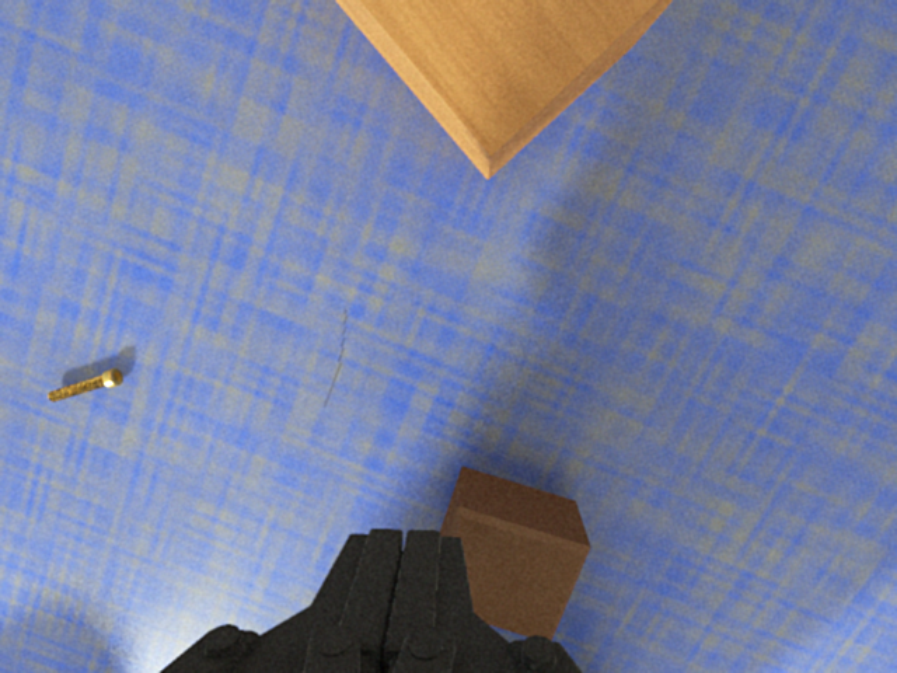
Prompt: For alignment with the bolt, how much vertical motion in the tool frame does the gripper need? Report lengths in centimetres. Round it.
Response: up by 3 cm

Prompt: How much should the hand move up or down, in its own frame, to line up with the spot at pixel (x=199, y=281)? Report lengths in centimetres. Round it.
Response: up by 5 cm

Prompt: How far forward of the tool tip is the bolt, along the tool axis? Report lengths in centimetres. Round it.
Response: 3 cm

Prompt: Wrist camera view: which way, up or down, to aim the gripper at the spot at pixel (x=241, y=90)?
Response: up

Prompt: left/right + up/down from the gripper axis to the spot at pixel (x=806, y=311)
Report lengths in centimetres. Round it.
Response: right by 9 cm and up by 5 cm

